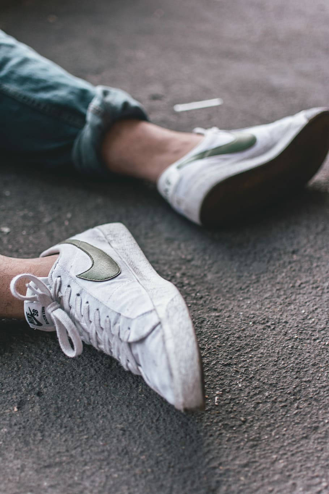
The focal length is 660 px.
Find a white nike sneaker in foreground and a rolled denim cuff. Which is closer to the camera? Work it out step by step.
White nike sneaker in foreground: at (118, 311), depth ≈ 83.2 cm
Rolled denim cuff: at (99, 125), depth ≈ 108.4 cm
Depths: 83.2 < 108.4
Closer to the camera: white nike sneaker in foreground
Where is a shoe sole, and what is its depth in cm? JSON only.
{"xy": [168, 321], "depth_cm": 79.3}
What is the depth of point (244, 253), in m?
1.050
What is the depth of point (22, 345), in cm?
90.8
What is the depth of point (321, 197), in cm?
115.7
